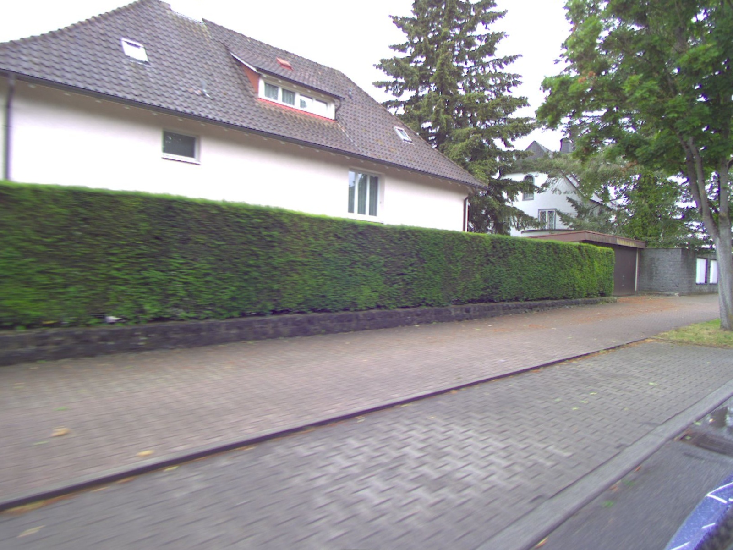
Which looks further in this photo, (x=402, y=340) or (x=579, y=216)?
(x=579, y=216)

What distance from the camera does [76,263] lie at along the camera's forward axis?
5876 millimetres

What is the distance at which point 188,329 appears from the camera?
265 inches

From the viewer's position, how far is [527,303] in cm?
1315

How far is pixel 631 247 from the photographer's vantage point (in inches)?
917

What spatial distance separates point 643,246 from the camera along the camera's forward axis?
24.6 m

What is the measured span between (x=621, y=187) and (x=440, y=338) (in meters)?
23.1

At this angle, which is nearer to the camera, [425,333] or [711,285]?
[425,333]

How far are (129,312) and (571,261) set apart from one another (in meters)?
13.4

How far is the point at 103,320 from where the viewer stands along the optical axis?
6203 mm

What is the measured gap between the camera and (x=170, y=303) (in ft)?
21.9

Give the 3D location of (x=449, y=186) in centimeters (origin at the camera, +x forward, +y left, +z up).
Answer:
(1979, -359, 371)

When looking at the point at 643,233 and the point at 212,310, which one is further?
the point at 643,233

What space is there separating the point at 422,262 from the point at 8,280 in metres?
7.49

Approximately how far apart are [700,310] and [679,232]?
37.6ft

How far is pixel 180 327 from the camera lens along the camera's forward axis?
6.62 m

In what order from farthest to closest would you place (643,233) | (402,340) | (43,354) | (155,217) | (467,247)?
(643,233) → (467,247) → (402,340) → (155,217) → (43,354)

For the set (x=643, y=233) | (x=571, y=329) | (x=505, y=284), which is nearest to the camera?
(x=571, y=329)

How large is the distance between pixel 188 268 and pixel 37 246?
1.90m

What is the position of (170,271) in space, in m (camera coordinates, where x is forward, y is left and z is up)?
(6.65, 2.89, 0.05)

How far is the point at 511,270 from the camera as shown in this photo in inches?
501

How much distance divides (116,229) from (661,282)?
1029 inches

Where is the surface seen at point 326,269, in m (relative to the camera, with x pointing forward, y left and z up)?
(8.50, 0.75, 0.10)
